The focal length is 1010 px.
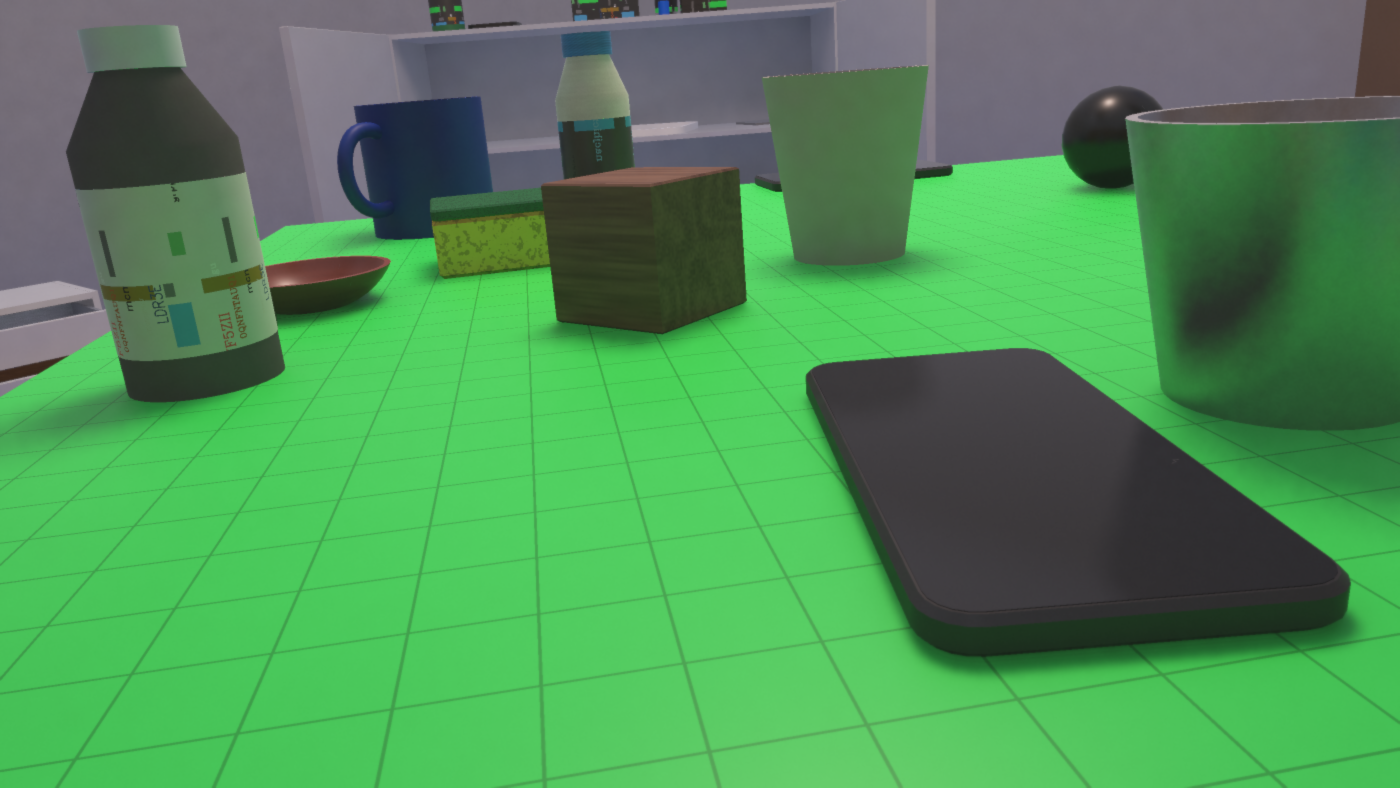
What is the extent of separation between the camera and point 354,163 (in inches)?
65.25

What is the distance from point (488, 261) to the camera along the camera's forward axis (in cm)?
53.9

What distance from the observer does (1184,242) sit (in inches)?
9.90

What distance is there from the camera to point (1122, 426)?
239 millimetres

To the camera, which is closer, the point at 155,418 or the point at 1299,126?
the point at 1299,126

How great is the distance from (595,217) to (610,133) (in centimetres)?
23.2

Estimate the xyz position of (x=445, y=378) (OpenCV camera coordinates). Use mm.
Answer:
(-89, -5, 352)

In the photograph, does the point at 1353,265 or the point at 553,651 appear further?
the point at 1353,265

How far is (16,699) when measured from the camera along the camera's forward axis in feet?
0.575

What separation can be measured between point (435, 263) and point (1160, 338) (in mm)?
425

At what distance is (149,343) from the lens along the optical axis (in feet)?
1.121

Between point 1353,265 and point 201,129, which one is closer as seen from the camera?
point 1353,265

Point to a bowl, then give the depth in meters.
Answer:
(324,290), 0.459 meters

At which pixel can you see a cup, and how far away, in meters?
(847, 160), 0.472 meters

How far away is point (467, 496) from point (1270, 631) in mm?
173

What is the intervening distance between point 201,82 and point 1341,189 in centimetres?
359.1

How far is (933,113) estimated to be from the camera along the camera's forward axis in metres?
1.534

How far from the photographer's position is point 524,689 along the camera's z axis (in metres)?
0.167

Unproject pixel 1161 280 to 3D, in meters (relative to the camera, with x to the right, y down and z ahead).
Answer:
(0.121, -0.030, 0.265)
